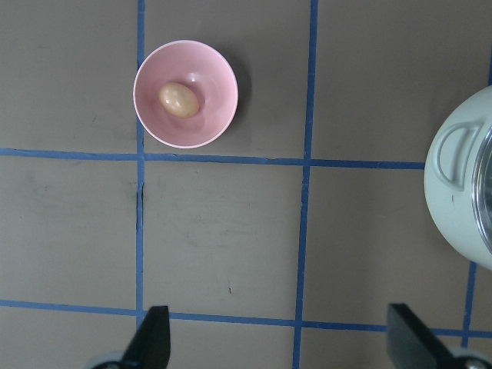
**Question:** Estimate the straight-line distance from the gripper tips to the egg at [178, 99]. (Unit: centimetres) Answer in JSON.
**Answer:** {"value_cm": 38.5}

